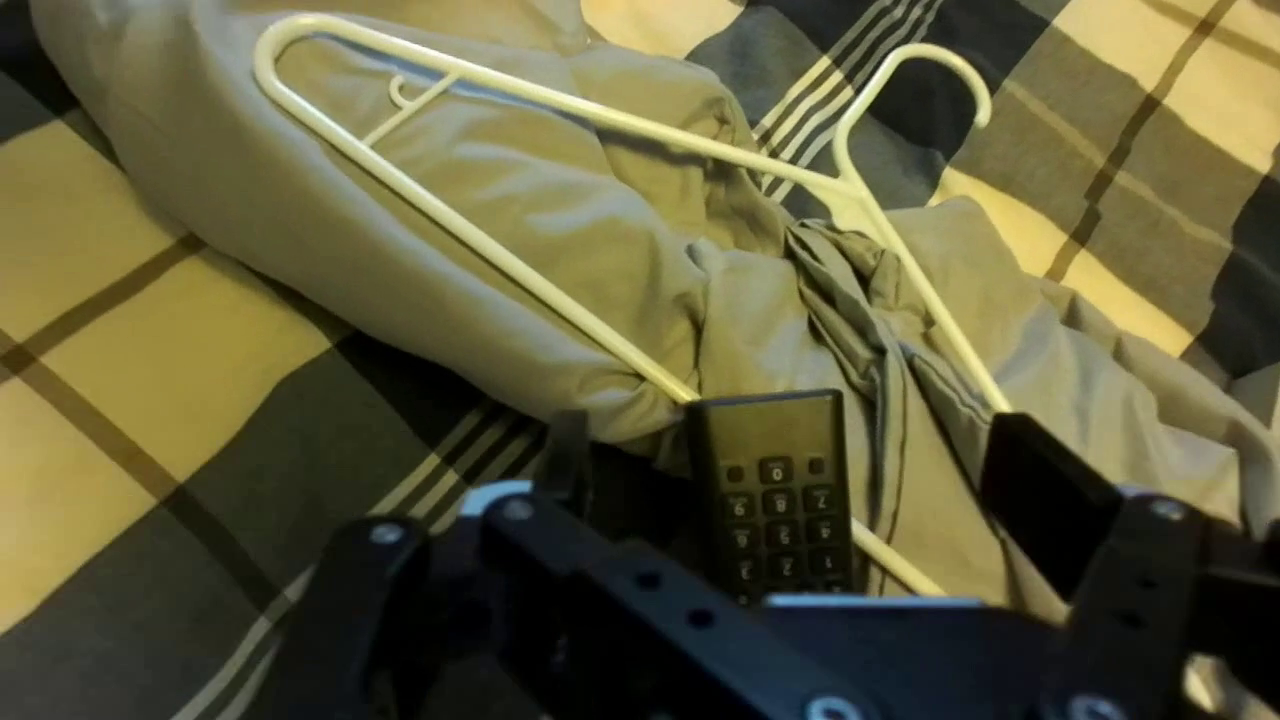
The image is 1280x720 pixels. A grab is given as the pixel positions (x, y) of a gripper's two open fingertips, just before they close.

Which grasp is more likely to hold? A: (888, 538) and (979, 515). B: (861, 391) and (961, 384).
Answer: B

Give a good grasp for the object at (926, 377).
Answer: [[838, 403], [983, 376]]

